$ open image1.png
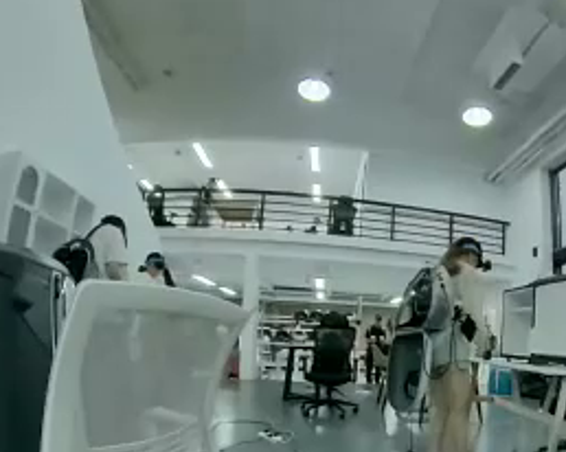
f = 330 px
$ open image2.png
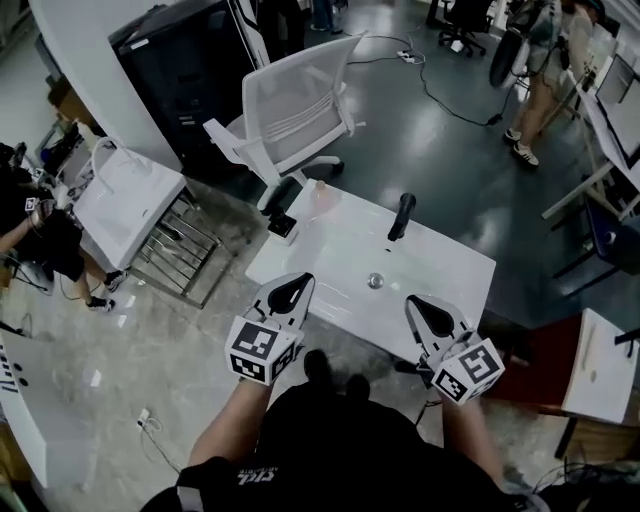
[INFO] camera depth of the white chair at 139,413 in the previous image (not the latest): 2.0 feet
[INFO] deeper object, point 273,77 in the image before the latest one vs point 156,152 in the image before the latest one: point 156,152 in the image before the latest one
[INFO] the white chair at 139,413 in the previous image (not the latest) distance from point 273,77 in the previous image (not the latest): 20.9 feet
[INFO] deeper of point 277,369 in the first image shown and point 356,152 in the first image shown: point 356,152 in the first image shown
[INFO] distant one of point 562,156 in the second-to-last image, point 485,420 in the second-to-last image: point 562,156 in the second-to-last image
